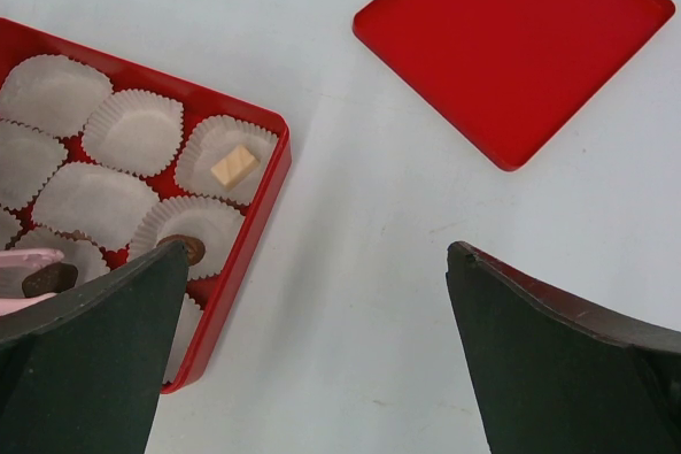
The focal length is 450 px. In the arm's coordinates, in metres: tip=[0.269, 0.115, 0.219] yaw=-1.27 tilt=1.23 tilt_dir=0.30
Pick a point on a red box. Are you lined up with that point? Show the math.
Red box: at (4, 44)
Going straight down, the gripper lands at: (316, 311)
Error right in the picture ≈ -0.248 m
Error up in the picture ≈ 0.200 m
Picture right, in the arm's axes = (cos(yaw), sin(yaw)) = (cos(-1.27), sin(-1.27)) = (0.296, -0.955)
Picture up, in the arm's axes = (-sin(yaw), cos(yaw)) = (0.955, 0.296)
Move = error right × picture right + error up × picture up = -0.248 × (0.296, -0.955) + 0.200 × (0.955, 0.296) = (0.118, 0.296) m
Target = tip + move = (0.269, 0.115) + (0.118, 0.296) = (0.387, 0.411) m
Length of the move = √(0.118² + 0.296²) = 0.319 m
Lined up (within 0.02 m)? 0.319 ≥ 0.02, so no
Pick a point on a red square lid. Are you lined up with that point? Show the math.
Red square lid: at (521, 17)
Going straight down, the gripper lands at: (316, 311)
Error right in the picture ≈ 0.195 m
Error up in the picture ≈ 0.269 m
Picture right, in the arm's axes = (cos(yaw), sin(yaw)) = (cos(-1.27), sin(-1.27)) = (0.296, -0.955)
Picture up, in the arm's axes = (-sin(yaw), cos(yaw)) = (0.955, 0.296)
Move = error right × picture right + error up × picture up = 0.195 × (0.296, -0.955) + 0.269 × (0.955, 0.296) = (0.315, -0.107) m
Target = tip + move = (0.269, 0.115) + (0.315, -0.107) = (0.584, 0.008) m
Length of the move = √(0.315² + (-0.107)²) = 0.333 m
Lined up (within 0.02 m)? 0.333 ≥ 0.02, so no
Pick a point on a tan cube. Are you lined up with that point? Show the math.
Tan cube: at (238, 164)
Going straight down, the gripper lands at: (316, 311)
Error right in the picture ≈ -0.062 m
Error up in the picture ≈ 0.111 m
Picture right, in the arm's axes = (cos(yaw), sin(yaw)) = (cos(-1.27), sin(-1.27)) = (0.296, -0.955)
Picture up, in the arm's axes = (-sin(yaw), cos(yaw)) = (0.955, 0.296)
Move = error right × picture right + error up × picture up = -0.062 × (0.296, -0.955) + 0.111 × (0.955, 0.296) = (0.088, 0.092) m
Target = tip + move = (0.269, 0.115) + (0.088, 0.092) = (0.357, 0.207) m
Length of the move = √(0.088² + 0.092²) = 0.127 m
Lined up (within 0.02 m)? 0.127 ≥ 0.02, so no
